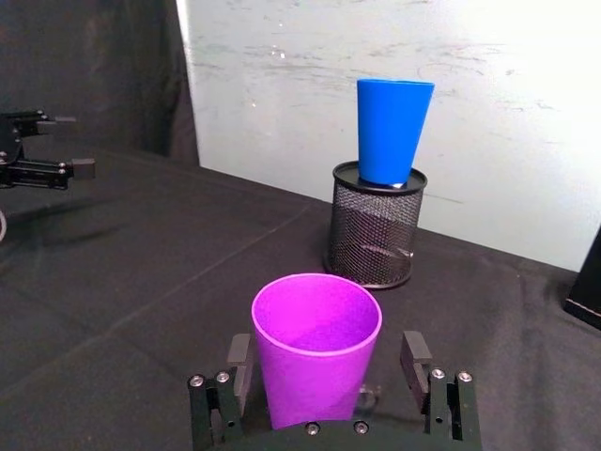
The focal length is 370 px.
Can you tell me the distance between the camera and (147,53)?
884mm

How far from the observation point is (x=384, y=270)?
1.097ft

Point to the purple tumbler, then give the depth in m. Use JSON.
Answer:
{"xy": [315, 353], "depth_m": 0.153}

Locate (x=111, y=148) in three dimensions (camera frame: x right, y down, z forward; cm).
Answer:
(-38.4, -15.8, 74.8)

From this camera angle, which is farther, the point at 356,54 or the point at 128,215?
the point at 356,54

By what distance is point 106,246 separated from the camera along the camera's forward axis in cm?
39.2

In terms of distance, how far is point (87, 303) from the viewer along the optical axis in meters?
0.30

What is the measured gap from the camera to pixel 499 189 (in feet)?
2.12

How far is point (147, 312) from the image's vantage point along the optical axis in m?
0.30

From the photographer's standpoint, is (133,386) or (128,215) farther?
(128,215)

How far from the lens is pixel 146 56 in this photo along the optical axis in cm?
88.4

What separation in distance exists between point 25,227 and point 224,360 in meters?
0.33

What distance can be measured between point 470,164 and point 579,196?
17.1 cm

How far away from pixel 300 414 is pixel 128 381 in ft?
0.41

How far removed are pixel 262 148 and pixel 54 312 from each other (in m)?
0.71

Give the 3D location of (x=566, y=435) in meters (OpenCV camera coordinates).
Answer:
(0.156, 0.123, 0.215)

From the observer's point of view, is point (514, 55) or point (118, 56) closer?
point (514, 55)

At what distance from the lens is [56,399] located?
0.22 metres
